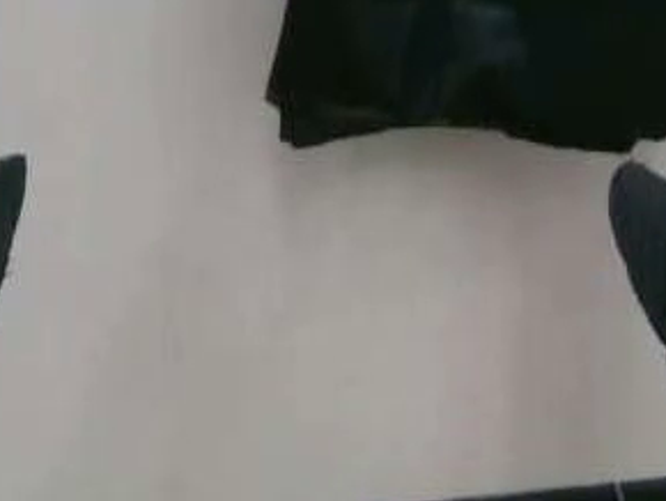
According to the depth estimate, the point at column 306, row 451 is 0.68 metres from the camera.
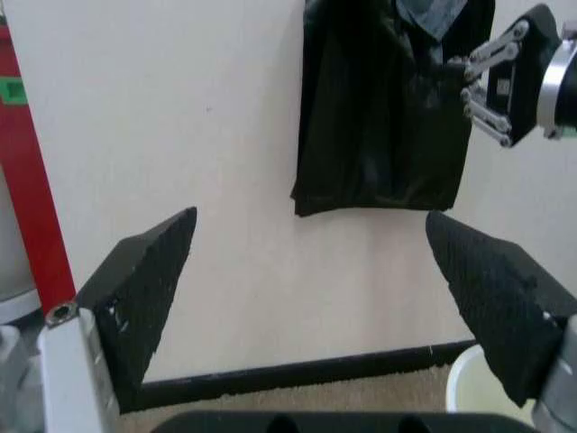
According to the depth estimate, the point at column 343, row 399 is 0.68 metres from the camera.
